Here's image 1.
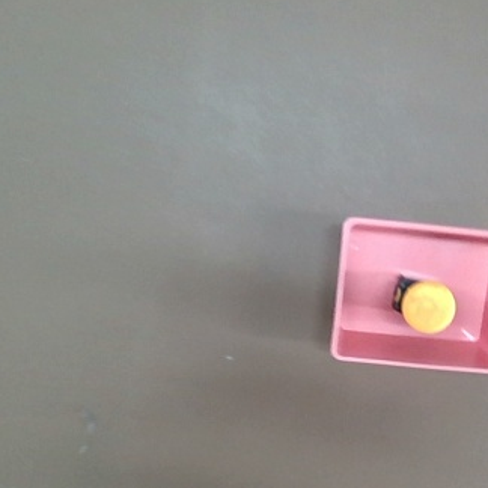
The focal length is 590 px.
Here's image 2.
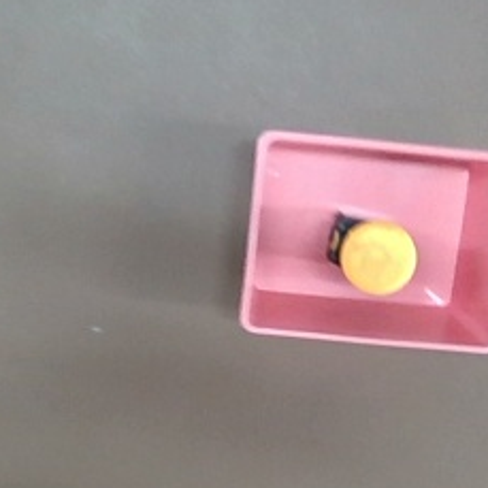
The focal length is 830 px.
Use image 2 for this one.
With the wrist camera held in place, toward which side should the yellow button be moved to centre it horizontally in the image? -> left
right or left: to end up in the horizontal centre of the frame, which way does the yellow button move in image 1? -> left
